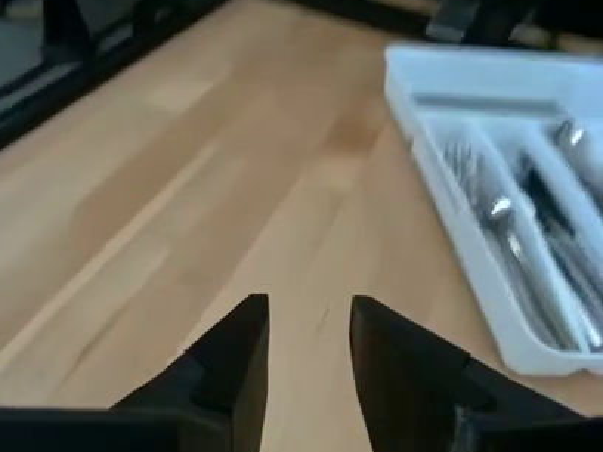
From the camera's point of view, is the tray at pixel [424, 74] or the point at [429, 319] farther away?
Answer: The tray at pixel [424, 74] is further.
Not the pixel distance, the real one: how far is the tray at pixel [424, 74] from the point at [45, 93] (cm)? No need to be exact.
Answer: ~42 centimeters
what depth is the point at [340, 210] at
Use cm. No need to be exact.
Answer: The depth is 42 centimeters.
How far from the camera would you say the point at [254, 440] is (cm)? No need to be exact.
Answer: I'd say 8 centimeters.
